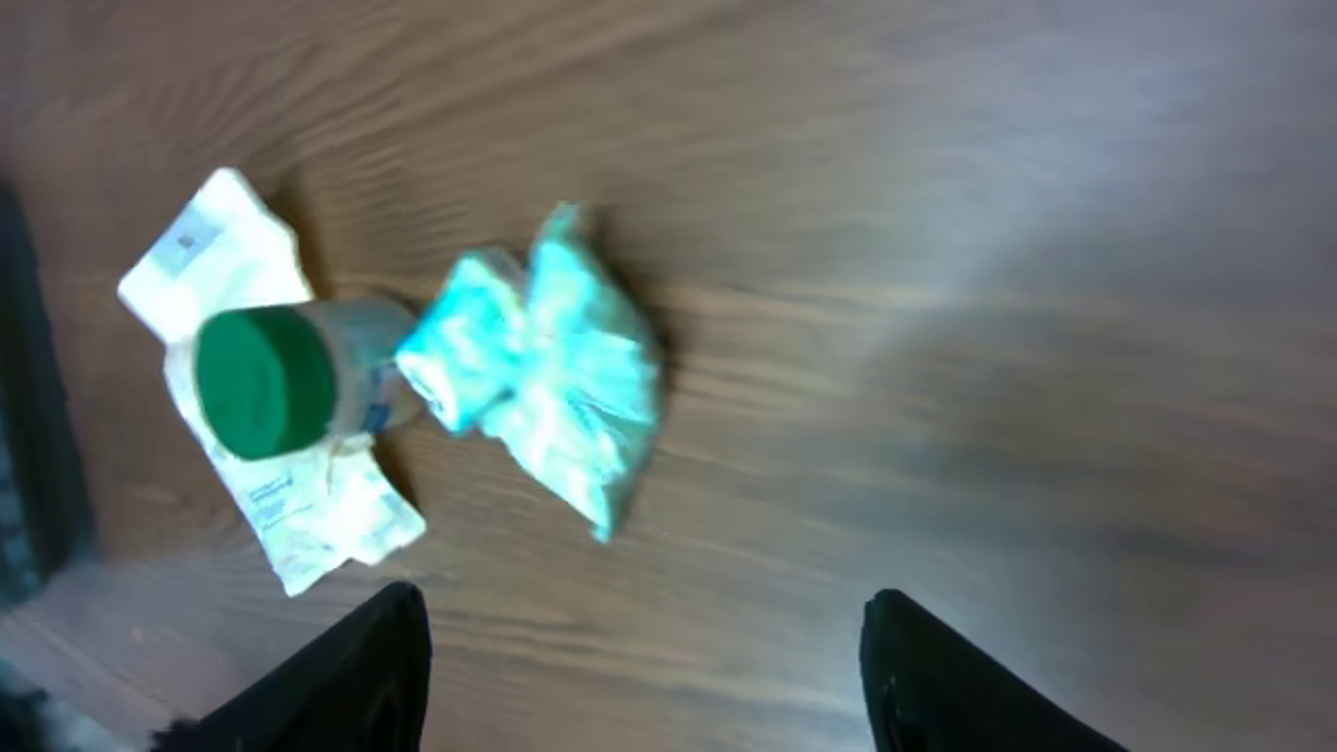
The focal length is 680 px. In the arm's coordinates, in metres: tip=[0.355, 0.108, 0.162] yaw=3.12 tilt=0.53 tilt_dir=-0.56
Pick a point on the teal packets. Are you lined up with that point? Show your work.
Teal packets: at (544, 366)
Spot straight below the gripper: (877, 401)
Offset right in the image ~ -0.122 m
Offset up in the image ~ 0.008 m
Image right, in the arm's axes = (cos(yaw), sin(yaw)) = (cos(3.12), sin(3.12)) = (-1.000, 0.022)
Image up, in the arm's axes = (-sin(yaw), cos(yaw)) = (-0.022, -1.000)
Move = offset right * image right + offset up * image up = -0.122 * (-1.000, 0.022) + 0.008 * (-0.022, -1.000) = (0.122, -0.011) m
Target = tip + move = (0.355, 0.108) + (0.122, -0.011) = (0.477, 0.097) m
Length of the move = sqrt(0.122**2 + (-0.011)**2) = 0.122 m
Lined up (within 0.02 m)? 0.122 >= 0.02, so no
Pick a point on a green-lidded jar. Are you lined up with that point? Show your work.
Green-lidded jar: at (264, 385)
Spot straight below the gripper: (877, 401)
Offset right in the image ~ -0.232 m
Offset up in the image ~ -0.001 m
Image right, in the arm's axes = (cos(yaw), sin(yaw)) = (cos(3.12), sin(3.12)) = (-1.000, 0.022)
Image up, in the arm's axes = (-sin(yaw), cos(yaw)) = (-0.022, -1.000)
Move = offset right * image right + offset up * image up = -0.232 * (-1.000, 0.022) + (-0.001) * (-0.022, -1.000) = (0.232, -0.004) m
Target = tip + move = (0.355, 0.108) + (0.232, -0.004) = (0.587, 0.104) m
Length of the move = sqrt(0.232**2 + (-0.004)**2) = 0.232 m
Lined up (within 0.02 m)? 0.232 >= 0.02, so no
